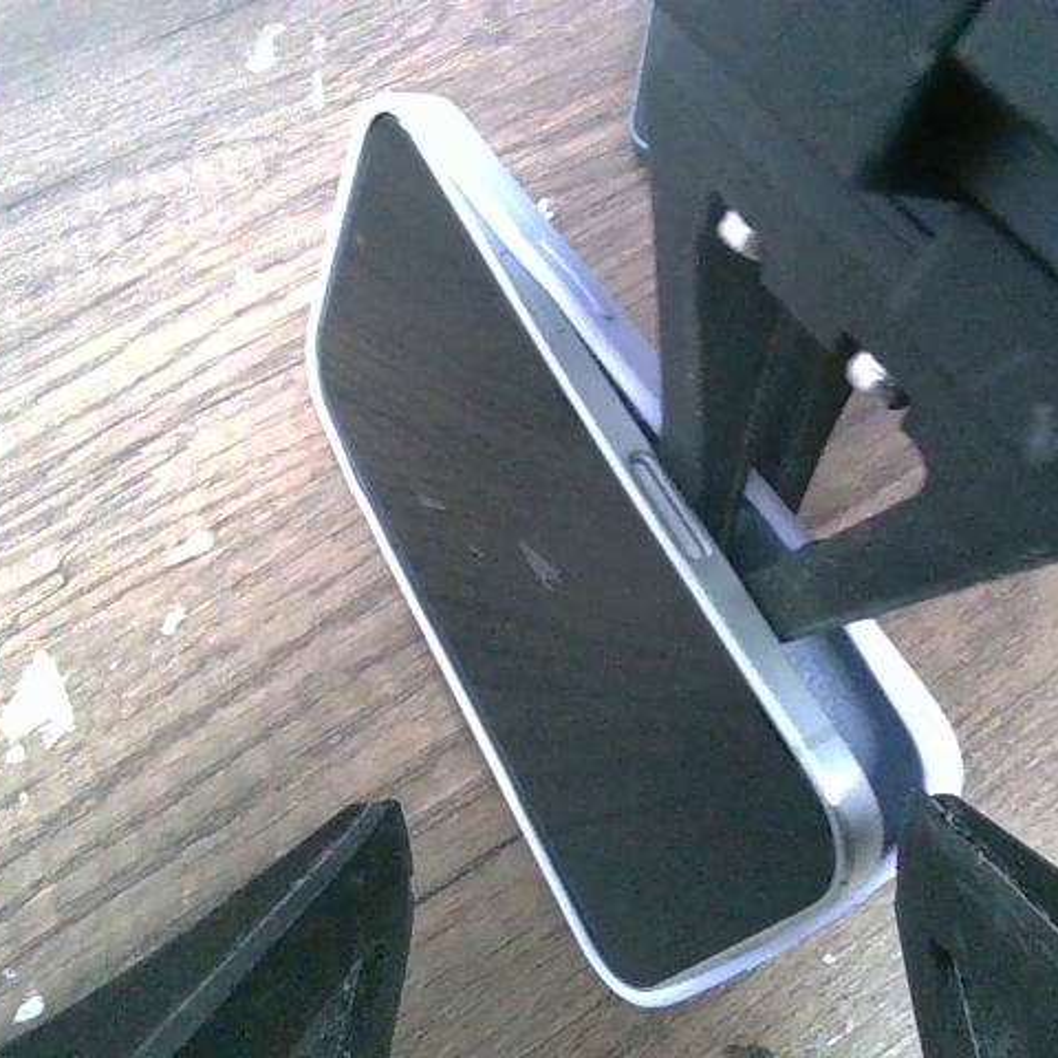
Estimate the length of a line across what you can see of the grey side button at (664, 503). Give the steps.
Actual span ≈ 1.8 cm
Edges: (632, 455), (703, 559)
Span in the image = √((703 − 632)² + (559 − 455)²) = 126 px
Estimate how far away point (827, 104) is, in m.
0.05
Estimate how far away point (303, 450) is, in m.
0.20
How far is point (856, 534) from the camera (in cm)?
8.7
